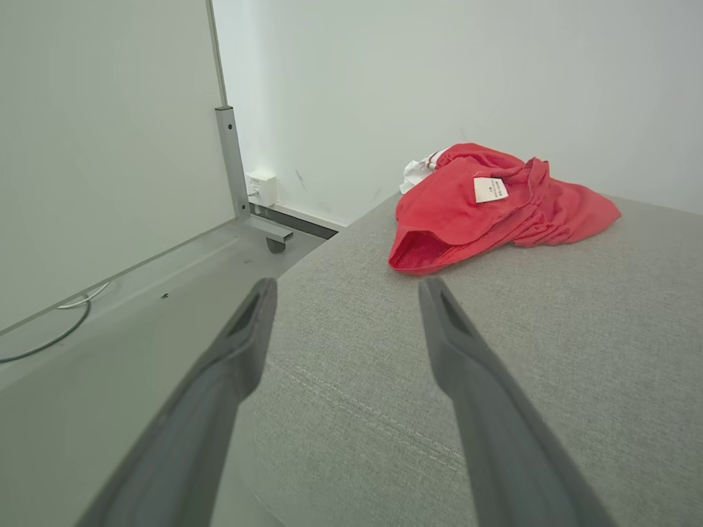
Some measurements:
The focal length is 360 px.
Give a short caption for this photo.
Gripper approaching a crumpled red garment
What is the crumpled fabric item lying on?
a grey upholstered surface
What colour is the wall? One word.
White
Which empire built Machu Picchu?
The Inca Empire
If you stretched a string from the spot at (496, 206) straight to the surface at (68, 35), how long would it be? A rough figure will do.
0.76 meters.
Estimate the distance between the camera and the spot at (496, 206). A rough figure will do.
0.36 meters.
